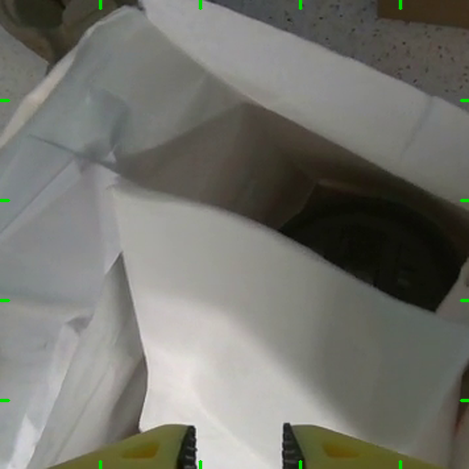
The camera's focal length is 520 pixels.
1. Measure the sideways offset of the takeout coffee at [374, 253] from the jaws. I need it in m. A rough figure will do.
Right by 0.06 m.
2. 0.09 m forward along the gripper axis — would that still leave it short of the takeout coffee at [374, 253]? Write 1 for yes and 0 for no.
1
